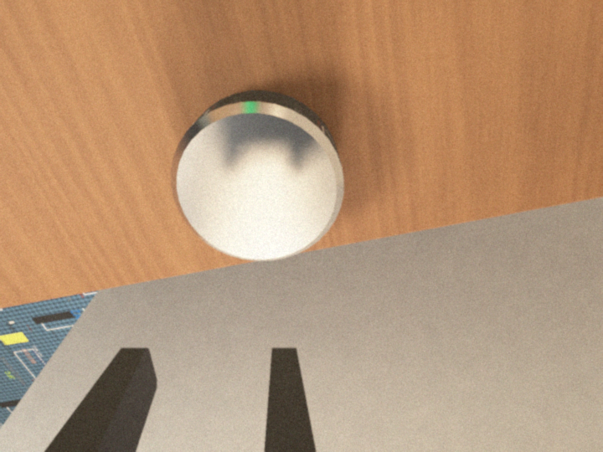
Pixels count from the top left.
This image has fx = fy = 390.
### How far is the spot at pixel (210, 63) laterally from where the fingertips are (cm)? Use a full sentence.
The side-to-side move that centers the gripper on the spot at pixel (210, 63) is 1.6 centimetres to the left.

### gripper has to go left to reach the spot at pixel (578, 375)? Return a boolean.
false

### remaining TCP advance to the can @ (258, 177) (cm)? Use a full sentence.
Ignoring sideways offset, the can @ (258, 177) is ahead of the fingertips along the gripper's axis by 8.9 centimetres.

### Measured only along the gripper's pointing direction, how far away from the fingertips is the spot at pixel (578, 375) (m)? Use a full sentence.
In the pointing direction, the distance still to close between the jaws and the spot at pixel (578, 375) is 0.183 metres.

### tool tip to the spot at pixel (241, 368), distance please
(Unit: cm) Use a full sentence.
The Euclidean distance from the gripper fingertips to the spot at pixel (241, 368) is 41.6 centimetres.

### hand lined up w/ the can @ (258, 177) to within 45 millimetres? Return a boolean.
true

